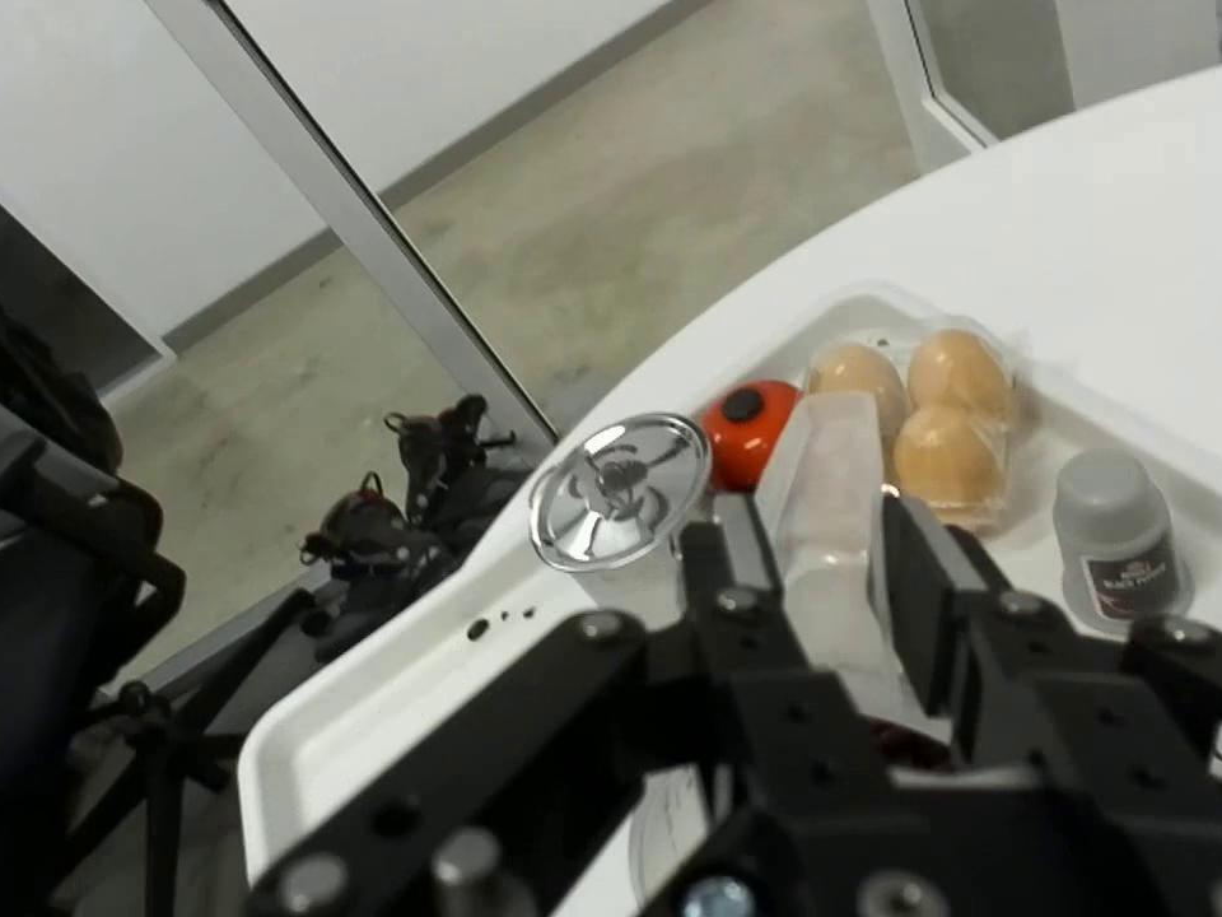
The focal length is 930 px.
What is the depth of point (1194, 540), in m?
0.361
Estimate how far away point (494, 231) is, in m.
2.621
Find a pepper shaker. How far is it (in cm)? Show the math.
Location: (1116, 534)
Edge pixels: (1059, 547), (1169, 522)
Size in the image = √((1169 - 1059)² + (547 - 522)²) = 113 px
Actual size ≈ 3.9 cm
Distance from the camera = focal length × actual size / size in the image = 930 × 3.9 / 113 = 32.1 cm
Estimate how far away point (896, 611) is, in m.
0.159
